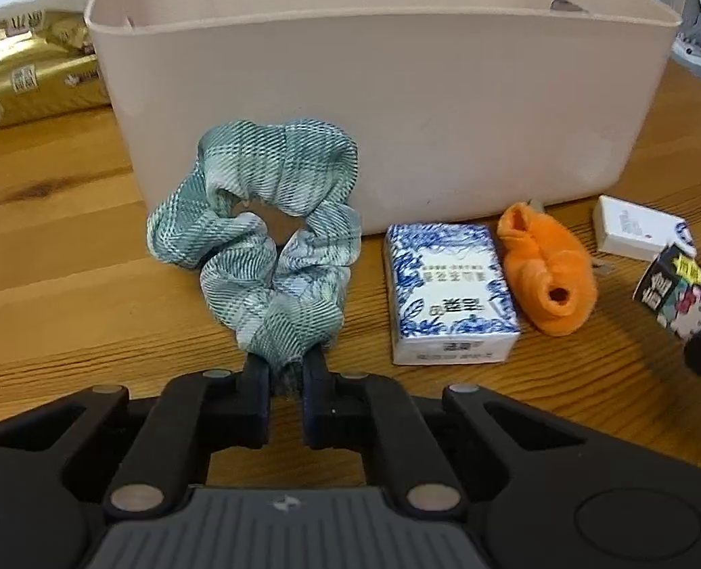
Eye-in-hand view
Now find how far pixel (61, 235) is from pixel (619, 124). (Unit: mm) Tell me briefly.
Answer: The 3D distance between pixel (619, 124) and pixel (61, 235) comes to 309mm.
Estimate depth: pixel (61, 235). (Unit: mm) Tell me briefly.
Answer: The range from the camera to pixel (61, 235) is 246mm.
What depth does the camera see pixel (390, 197) at, in mm? Answer in a sentence.
Answer: The distance between the camera and pixel (390, 197) comes out to 225mm.
What's the camera's distance to pixel (19, 120), in mm? Tell me briefly.
Answer: The image puts pixel (19, 120) at a depth of 325mm.
